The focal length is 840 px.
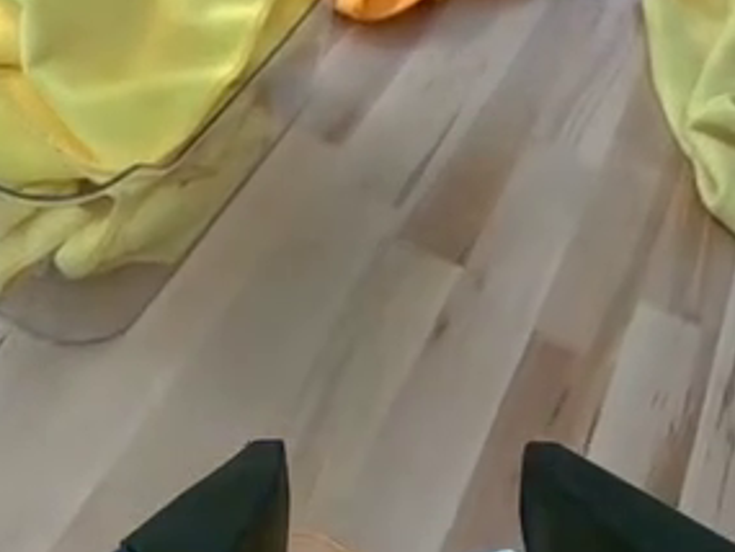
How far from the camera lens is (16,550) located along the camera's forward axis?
0.31 metres

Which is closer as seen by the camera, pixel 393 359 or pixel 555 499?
pixel 555 499

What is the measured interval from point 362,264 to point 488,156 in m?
0.12

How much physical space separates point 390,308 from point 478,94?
0.18m

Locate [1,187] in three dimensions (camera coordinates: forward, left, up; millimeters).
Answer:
(349, 154, 37)

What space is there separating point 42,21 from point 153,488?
194 mm

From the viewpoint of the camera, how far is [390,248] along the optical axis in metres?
0.44

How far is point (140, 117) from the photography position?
13.90 inches

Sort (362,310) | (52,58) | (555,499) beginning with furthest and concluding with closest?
1. (362,310)
2. (52,58)
3. (555,499)

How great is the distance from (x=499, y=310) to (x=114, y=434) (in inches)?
7.70

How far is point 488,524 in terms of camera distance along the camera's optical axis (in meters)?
0.35

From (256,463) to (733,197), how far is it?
0.45 meters

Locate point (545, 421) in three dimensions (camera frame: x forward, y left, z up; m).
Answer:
(0.386, -0.082, -0.068)

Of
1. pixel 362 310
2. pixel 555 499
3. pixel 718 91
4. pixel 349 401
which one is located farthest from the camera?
pixel 718 91

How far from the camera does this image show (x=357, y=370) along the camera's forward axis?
0.39m

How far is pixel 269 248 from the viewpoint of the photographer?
1.399ft

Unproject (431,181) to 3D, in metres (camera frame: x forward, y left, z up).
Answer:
(0.474, -0.035, 0.052)

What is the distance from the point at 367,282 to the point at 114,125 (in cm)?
14.4

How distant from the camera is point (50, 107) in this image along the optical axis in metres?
0.35

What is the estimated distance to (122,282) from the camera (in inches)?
15.69

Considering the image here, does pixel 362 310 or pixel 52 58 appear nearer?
pixel 52 58

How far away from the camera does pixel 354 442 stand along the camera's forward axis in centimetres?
36.5

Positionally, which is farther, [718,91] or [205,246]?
[718,91]
